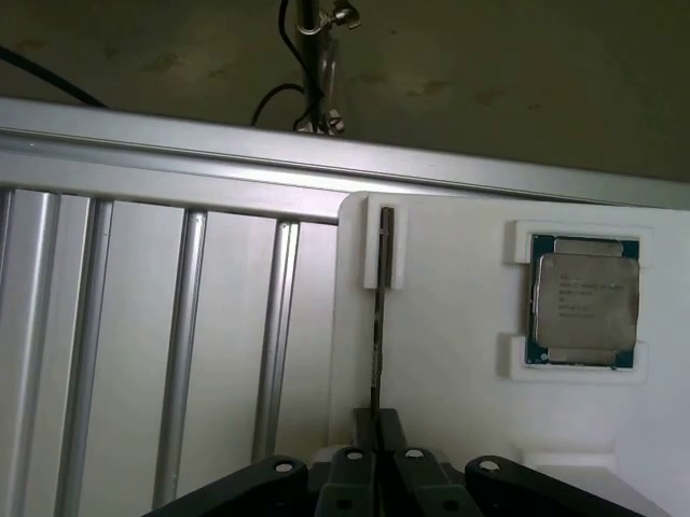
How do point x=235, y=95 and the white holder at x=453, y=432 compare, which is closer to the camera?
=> the white holder at x=453, y=432
